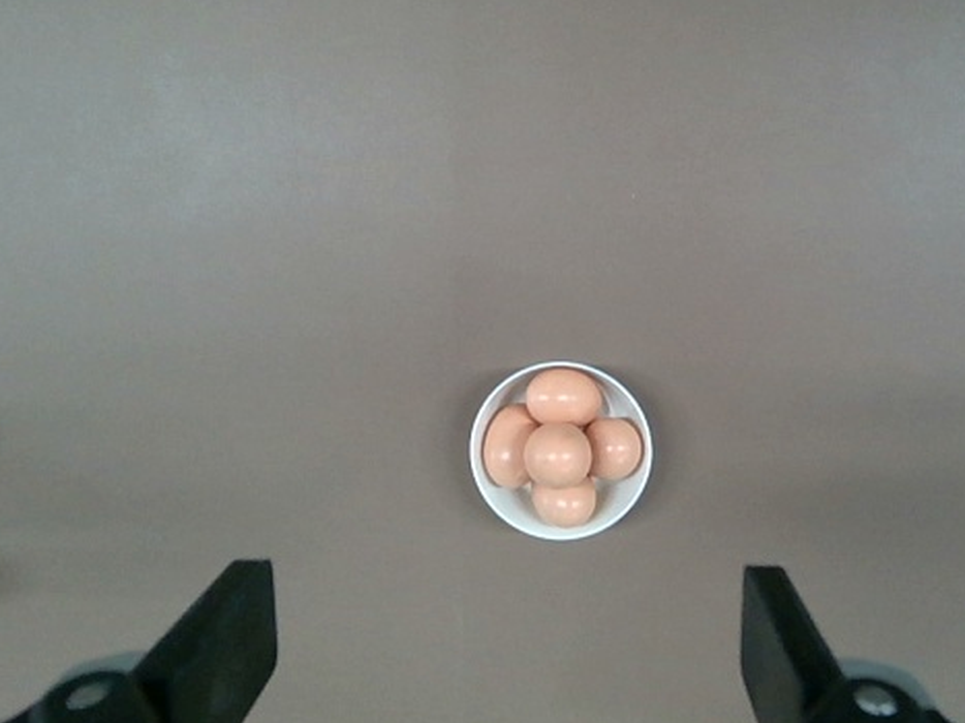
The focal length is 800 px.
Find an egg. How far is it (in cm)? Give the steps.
Location: (558, 453)
Edges: (525, 455), (592, 455)
Apparent size = 592 - 525 = 67 px
Real size: about 4.2 cm
Distance = focal length * real size / apparent size = 800 * 4.2 / 67 = 50.1 cm
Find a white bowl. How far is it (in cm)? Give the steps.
Location: (618, 494)
Edges: (497, 386), (624, 513)
Apparent size = sqrt((624 - 497)^2 + (513 - 386)^2) = 180 px
Real size: about 12.1 cm
Distance = focal length * real size / apparent size = 800 * 12.1 / 180 = 53.8 cm
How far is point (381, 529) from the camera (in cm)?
58.0
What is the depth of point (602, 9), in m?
0.55
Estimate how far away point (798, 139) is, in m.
0.55
